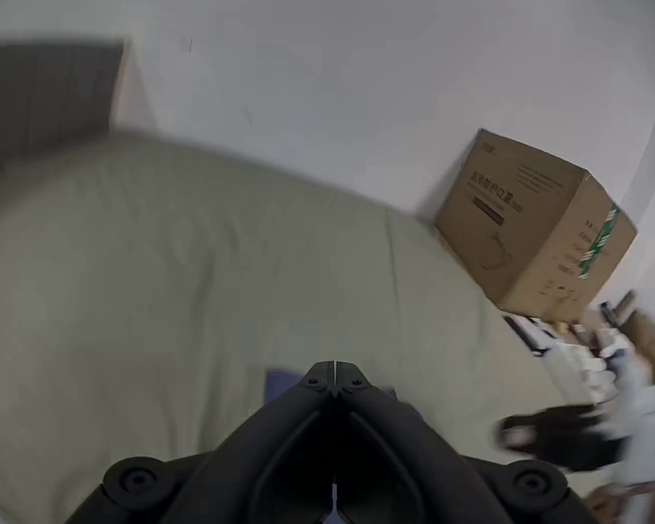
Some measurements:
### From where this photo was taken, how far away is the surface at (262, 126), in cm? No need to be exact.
100

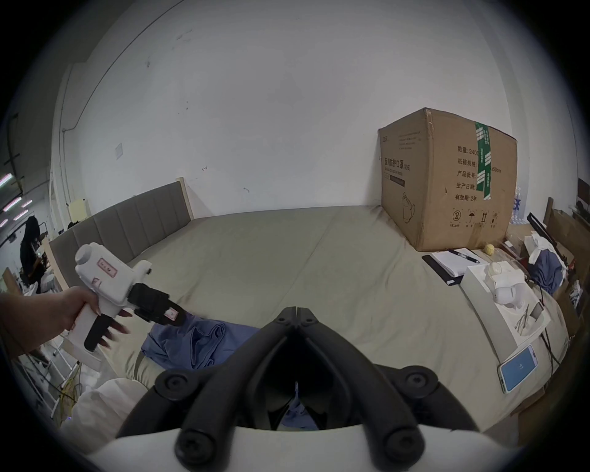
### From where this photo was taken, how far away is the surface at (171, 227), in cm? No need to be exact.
112

